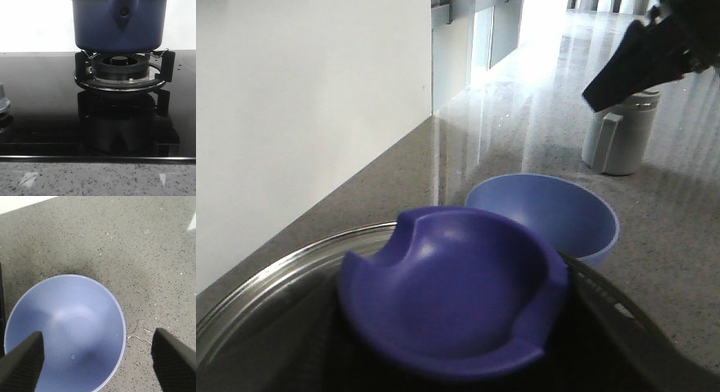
The distance between the lens and the light blue bowl at column 544, row 216 is 46.2 cm.
The distance between the lens and the grey mug-like container at column 622, row 130 is 56.2 cm.
Going straight from the dark blue scalloped knob at column 454, row 298 to the grey mug-like container at column 622, row 130 covers 52.1 cm.
The distance from the camera to the spot at column 611, row 91 exceeds that to the dark blue scalloped knob at column 454, row 298 by 23.0 cm.
From the viewpoint of this photo, the spot at column 479, row 151 is 64.1 cm away.
The photo places the spot at column 689, row 317 at a depth of 37.2 cm.
